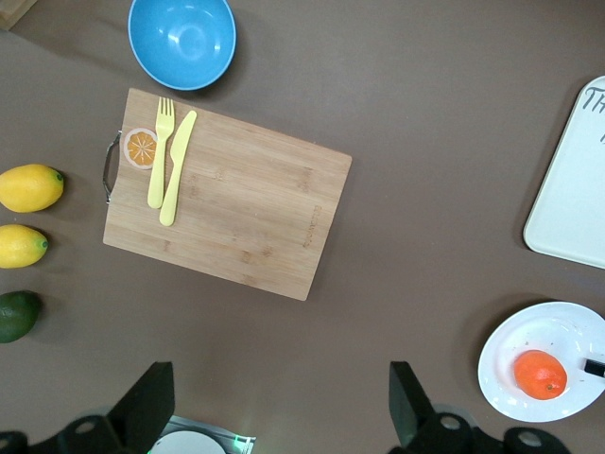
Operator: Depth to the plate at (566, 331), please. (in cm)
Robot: 61.0 cm
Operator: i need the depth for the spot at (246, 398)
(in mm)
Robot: 645 mm
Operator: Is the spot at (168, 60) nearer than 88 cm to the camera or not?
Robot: Yes
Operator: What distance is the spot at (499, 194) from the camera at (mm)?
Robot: 558 mm
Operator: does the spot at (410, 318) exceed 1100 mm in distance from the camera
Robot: No
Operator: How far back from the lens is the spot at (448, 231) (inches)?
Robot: 22.5 in
